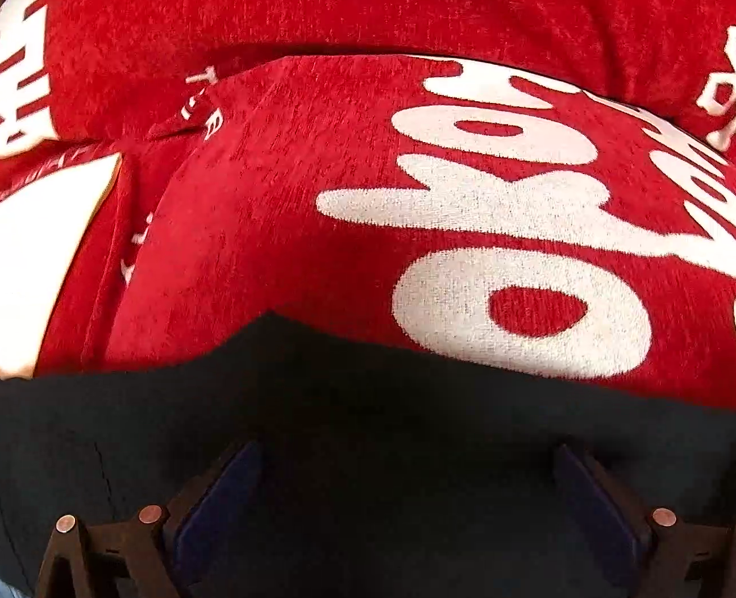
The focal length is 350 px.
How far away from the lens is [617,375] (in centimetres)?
11.6

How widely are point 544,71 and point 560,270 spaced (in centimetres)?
21.3

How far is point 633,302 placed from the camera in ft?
0.428

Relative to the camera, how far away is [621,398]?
3.78 inches

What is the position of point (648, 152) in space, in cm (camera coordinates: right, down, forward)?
(21.5, -12.7, 19.4)

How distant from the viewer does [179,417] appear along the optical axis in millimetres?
112

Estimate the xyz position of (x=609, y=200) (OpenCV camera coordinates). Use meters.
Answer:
(0.138, -0.062, 0.164)

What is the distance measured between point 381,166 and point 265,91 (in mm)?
137

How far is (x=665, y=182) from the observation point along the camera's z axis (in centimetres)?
17.5

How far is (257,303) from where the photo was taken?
0.151 meters

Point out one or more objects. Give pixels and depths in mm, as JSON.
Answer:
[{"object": "red cover", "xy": [289, 224], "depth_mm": 170}]

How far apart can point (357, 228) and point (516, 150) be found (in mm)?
113

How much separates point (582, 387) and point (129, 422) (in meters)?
0.174

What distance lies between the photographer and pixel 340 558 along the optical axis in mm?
91

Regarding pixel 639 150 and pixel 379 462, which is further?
pixel 639 150

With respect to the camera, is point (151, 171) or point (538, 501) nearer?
point (538, 501)

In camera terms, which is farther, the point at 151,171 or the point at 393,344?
the point at 151,171

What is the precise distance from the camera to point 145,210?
241 millimetres
